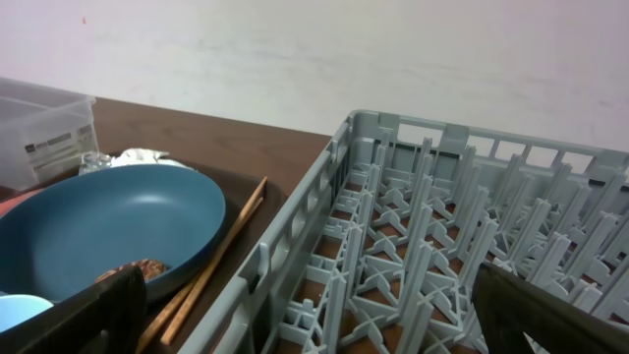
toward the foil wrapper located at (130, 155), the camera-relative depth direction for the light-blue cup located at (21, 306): farther
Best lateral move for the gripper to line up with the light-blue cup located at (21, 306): left.
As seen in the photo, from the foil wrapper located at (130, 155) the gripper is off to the right.
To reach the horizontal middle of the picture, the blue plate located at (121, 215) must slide right.
